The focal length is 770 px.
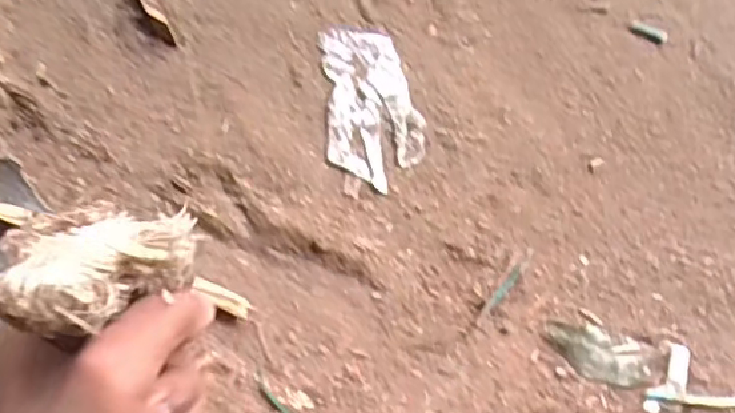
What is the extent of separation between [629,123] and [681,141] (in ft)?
0.121

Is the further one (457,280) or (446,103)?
(446,103)

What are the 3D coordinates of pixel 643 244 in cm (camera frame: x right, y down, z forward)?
(18.0, 2.5, 50.0)

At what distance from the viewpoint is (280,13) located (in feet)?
1.863

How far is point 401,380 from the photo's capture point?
0.456 m

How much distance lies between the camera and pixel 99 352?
0.733 ft

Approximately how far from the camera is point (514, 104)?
54.0 cm

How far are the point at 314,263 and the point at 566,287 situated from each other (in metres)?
0.160

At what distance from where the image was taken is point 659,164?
0.523 m

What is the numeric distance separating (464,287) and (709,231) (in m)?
0.169

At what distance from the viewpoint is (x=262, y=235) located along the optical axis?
48.8cm

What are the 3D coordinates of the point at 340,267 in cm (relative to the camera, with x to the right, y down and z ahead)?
(-1.7, 3.8, 48.3)

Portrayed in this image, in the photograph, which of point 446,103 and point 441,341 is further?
point 446,103

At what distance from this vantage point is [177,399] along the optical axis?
0.254m

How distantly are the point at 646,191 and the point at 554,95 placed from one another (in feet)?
0.302

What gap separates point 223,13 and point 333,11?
0.268ft

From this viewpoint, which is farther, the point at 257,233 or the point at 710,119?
the point at 710,119

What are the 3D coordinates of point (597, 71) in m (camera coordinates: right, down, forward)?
(0.165, -0.097, 0.551)

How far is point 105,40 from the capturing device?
55.7 cm

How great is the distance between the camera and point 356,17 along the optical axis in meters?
0.569

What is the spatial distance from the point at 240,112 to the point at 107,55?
0.110m
